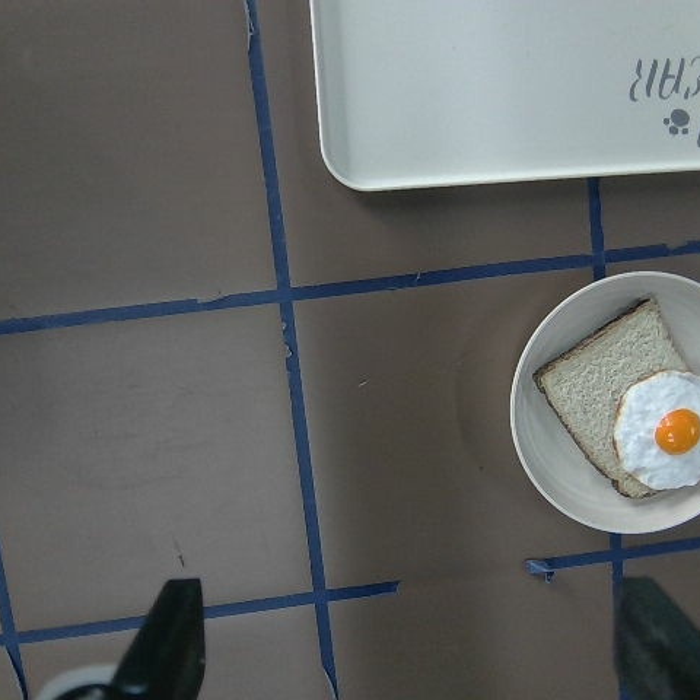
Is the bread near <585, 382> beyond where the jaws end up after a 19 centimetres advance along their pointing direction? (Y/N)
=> Y
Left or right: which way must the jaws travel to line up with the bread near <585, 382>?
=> Right
